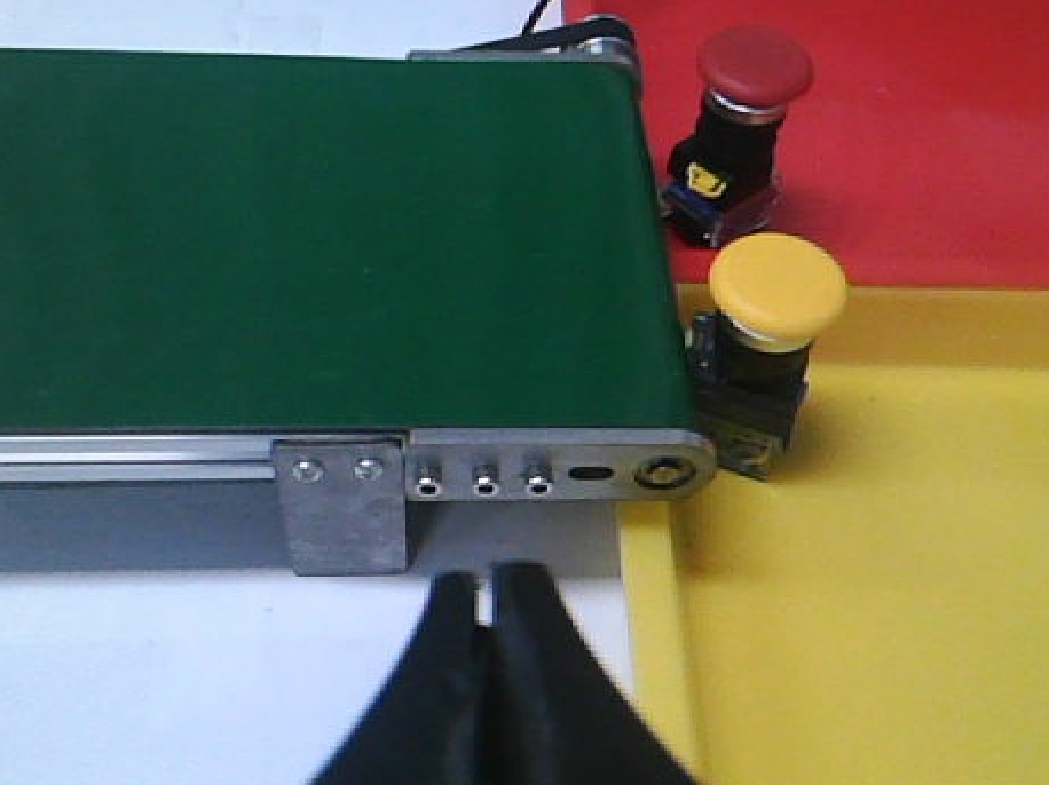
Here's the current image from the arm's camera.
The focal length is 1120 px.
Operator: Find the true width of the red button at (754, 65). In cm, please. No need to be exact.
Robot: 4 cm
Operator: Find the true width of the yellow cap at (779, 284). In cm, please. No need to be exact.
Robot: 3 cm
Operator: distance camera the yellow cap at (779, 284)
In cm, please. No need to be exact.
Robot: 31 cm
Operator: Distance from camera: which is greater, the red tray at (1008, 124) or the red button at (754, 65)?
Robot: The red tray
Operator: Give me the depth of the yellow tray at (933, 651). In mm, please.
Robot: 328 mm
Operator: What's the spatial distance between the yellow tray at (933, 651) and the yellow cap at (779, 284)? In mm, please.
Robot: 117 mm
